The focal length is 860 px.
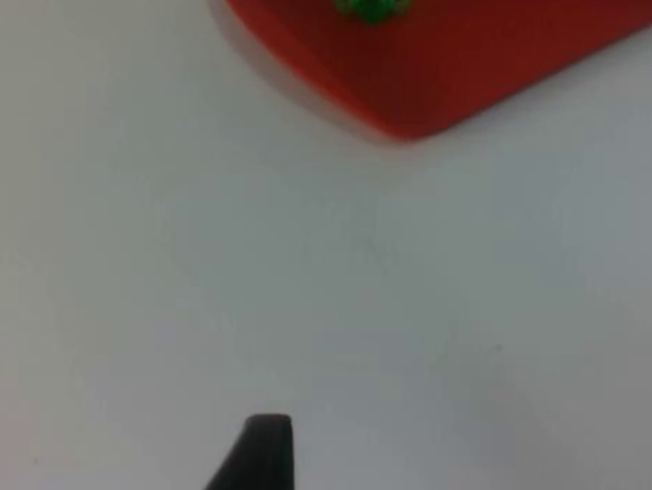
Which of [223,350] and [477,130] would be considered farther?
[477,130]

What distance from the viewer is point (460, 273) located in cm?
49.6

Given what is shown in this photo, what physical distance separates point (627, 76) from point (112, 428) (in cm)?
41.4

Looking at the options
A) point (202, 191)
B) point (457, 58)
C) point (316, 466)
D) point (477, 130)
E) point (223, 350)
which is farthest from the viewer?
point (457, 58)

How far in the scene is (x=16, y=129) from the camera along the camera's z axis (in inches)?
22.52

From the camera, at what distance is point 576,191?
53.6 centimetres

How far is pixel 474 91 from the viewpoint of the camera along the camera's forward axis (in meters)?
0.59

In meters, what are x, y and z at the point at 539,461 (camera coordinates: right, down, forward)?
(0.104, 0.105, 0.424)

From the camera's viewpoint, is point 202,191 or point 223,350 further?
point 202,191

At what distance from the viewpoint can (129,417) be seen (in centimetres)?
43.9

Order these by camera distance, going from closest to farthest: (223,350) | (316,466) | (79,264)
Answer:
(316,466)
(223,350)
(79,264)

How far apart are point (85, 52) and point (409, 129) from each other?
0.802 feet

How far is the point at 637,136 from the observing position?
0.57 meters

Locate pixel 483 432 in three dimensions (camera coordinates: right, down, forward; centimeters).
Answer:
(7.8, 9.3, 43.3)

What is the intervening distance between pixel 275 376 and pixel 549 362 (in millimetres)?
144

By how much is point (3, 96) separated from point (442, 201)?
307mm

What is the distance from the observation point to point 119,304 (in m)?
0.48

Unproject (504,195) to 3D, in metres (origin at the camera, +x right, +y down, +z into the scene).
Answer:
(0.110, -0.030, 0.534)

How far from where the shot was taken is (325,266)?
1.640ft

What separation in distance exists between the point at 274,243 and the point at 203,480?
149 mm

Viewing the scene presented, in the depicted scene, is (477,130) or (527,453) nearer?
(527,453)

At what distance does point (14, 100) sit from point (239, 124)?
0.16 meters

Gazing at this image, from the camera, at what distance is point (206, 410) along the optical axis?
1.448 ft
